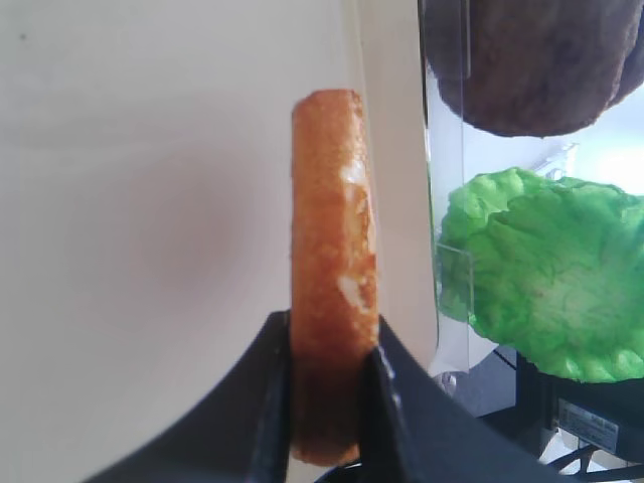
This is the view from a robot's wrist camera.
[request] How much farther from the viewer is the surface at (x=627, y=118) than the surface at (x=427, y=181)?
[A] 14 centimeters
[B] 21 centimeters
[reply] B
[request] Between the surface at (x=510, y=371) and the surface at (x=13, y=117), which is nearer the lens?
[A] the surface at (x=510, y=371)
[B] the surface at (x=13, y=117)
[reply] B
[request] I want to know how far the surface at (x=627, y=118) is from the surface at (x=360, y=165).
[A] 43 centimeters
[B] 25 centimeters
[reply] A
